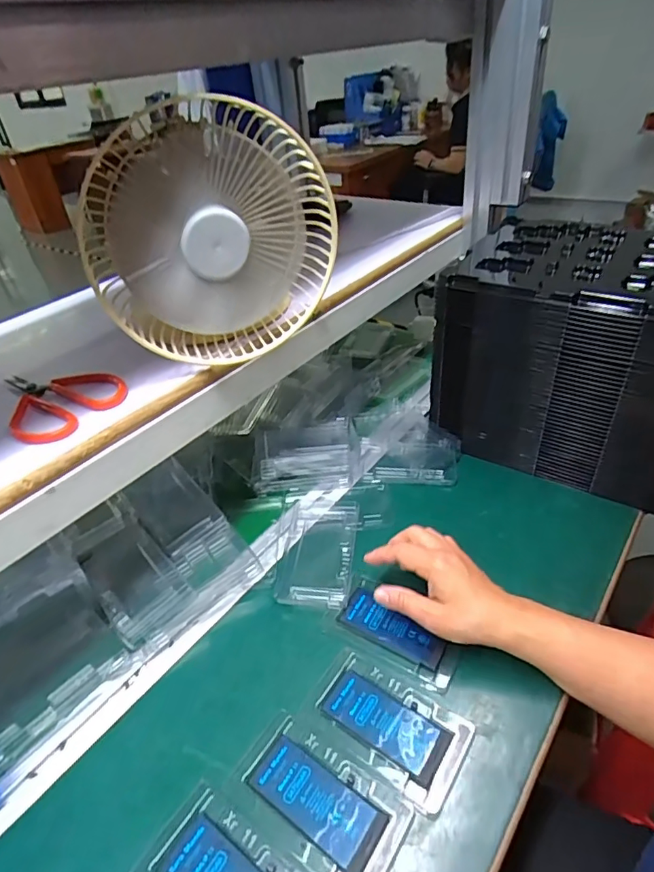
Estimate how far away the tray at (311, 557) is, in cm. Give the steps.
Edge pixels: (337, 504), (337, 611)
Actual span ≈ 11.6 cm
Apparent span = 611 - 504 = 107 px
Focal length ≈ 510 px
Depth = focal length * actual span / apparent span = 510 * 11.6 / 107 = 55.3 cm
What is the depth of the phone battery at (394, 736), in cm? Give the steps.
Edge pixels: (328, 691), (441, 762)
Actual span ≈ 11.0 cm
Apparent span = sqrt((441 - 328)^2 + (762 - 691)^2) = 133 px
Depth = focal length * actual span / apparent span = 510 * 11.0 / 133 = 42.2 cm
